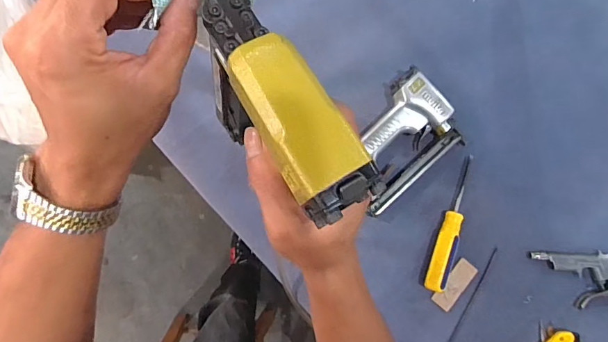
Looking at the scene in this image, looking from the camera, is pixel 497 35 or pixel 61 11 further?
pixel 497 35

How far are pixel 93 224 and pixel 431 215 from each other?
0.465 metres

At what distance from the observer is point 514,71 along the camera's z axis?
25.02 inches

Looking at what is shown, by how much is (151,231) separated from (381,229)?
955 millimetres

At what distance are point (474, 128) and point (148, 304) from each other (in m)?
1.129

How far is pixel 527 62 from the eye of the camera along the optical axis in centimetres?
63.7

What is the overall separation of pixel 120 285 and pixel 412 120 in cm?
112.3

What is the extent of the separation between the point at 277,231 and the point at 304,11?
1.576 ft

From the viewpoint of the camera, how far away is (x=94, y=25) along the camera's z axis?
0.197m

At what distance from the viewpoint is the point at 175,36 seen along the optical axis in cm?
22.8

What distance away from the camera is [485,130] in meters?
0.605

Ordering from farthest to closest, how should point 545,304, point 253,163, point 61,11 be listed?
point 545,304, point 253,163, point 61,11

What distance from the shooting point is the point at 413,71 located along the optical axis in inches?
22.89

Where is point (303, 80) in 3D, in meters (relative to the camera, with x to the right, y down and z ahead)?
(0.000, -0.047, 0.209)

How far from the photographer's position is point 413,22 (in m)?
0.642

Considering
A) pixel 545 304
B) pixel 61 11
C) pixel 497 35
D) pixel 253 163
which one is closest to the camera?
pixel 61 11

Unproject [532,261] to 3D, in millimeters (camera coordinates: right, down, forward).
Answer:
(334, 131, 581)

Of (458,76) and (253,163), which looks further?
(458,76)

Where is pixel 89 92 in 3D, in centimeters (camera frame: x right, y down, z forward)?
(-10.4, -3.9, 20.6)

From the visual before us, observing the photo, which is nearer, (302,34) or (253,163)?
(253,163)

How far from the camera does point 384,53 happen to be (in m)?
0.638

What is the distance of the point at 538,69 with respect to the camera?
0.641m

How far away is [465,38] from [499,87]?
0.095 m
